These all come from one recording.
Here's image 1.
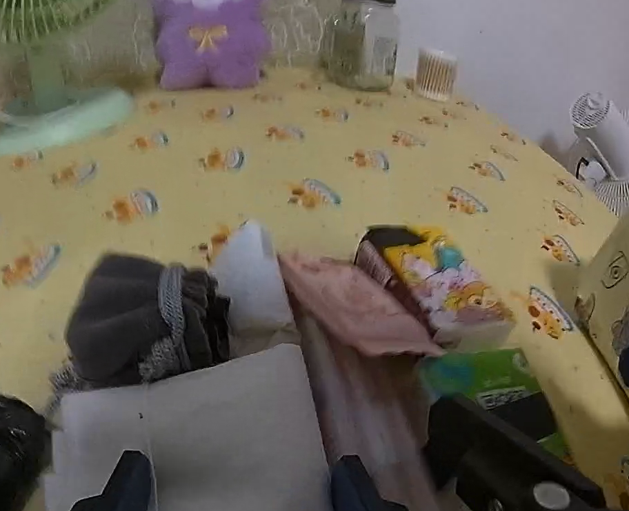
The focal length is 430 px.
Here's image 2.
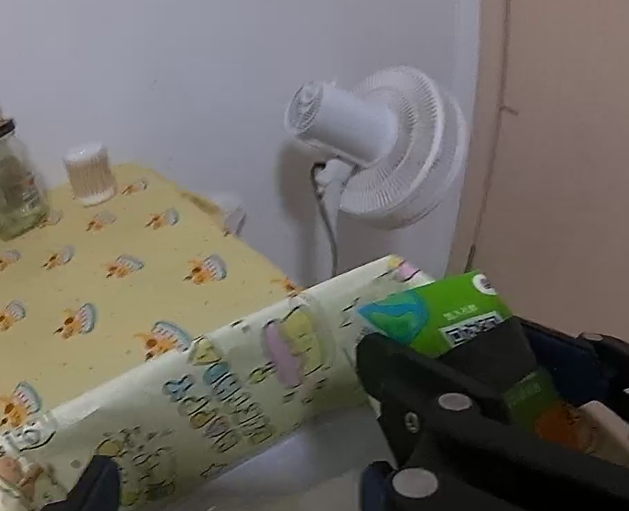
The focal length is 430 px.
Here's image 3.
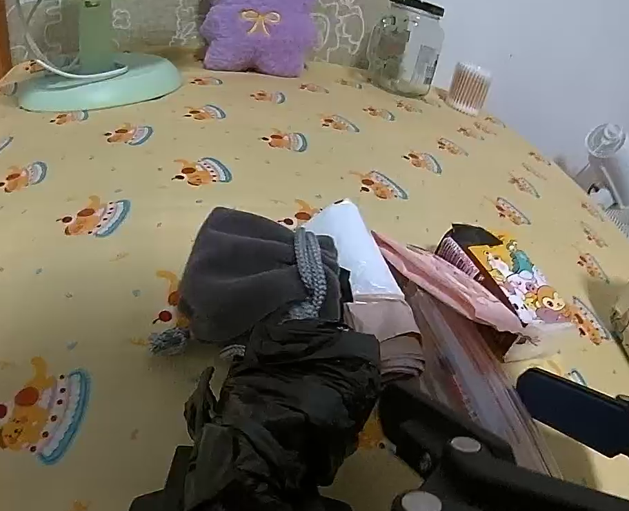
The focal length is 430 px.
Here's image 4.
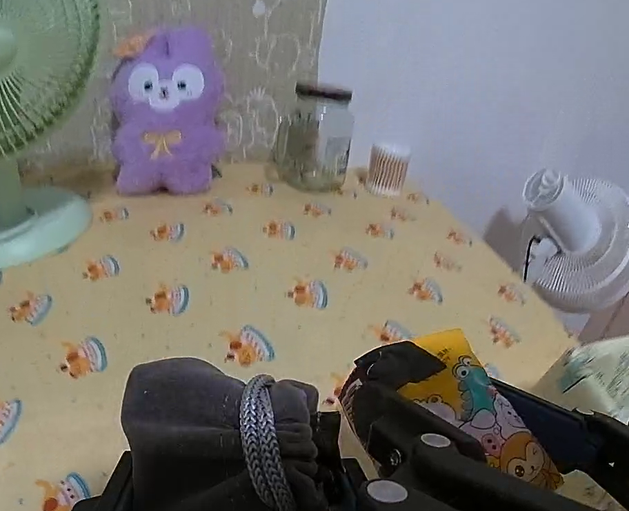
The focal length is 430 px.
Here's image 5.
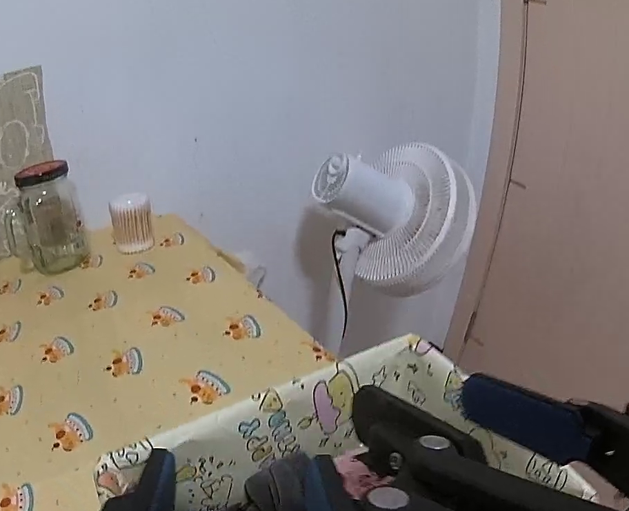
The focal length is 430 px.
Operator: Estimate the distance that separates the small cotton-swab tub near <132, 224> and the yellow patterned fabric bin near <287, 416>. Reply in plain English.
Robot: approx 41.7 cm
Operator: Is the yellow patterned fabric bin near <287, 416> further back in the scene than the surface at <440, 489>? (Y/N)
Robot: Y
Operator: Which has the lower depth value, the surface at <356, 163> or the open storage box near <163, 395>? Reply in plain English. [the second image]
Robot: The open storage box near <163, 395> is nearer.
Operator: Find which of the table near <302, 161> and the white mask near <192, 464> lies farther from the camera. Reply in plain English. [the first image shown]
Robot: Probably the table.
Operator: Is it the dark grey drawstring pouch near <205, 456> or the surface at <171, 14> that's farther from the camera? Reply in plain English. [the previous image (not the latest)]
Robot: The surface at <171, 14> lies farther out.
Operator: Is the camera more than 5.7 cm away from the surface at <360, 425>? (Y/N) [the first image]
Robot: Y
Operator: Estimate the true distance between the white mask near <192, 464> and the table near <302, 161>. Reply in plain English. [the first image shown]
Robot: Around 26.5 cm.
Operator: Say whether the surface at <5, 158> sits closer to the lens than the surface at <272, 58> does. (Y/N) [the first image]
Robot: Y
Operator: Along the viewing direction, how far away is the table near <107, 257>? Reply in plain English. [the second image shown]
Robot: Maybe 38.0 cm.
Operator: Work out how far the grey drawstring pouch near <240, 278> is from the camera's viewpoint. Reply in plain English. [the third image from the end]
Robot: Maybe 13.8 cm.
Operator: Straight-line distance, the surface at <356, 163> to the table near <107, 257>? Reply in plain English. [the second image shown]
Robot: roughly 43.2 cm
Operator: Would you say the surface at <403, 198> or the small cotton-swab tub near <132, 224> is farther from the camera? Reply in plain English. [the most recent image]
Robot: The surface at <403, 198> is farther.
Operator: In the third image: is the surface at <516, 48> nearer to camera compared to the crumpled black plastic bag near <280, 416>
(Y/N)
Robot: N
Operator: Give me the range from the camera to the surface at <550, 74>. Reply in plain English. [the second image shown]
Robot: 83.4 cm, roughly.
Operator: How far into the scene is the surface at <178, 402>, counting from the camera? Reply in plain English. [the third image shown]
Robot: The surface at <178, 402> sits about 13.1 cm away.
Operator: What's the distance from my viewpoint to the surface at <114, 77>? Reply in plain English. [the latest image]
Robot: Close to 54.6 cm.
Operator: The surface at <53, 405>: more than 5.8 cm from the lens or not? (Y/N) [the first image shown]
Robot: Y
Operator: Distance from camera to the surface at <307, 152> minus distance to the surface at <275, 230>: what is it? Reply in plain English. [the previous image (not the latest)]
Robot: The surface at <307, 152> sits 9.3 cm further back.
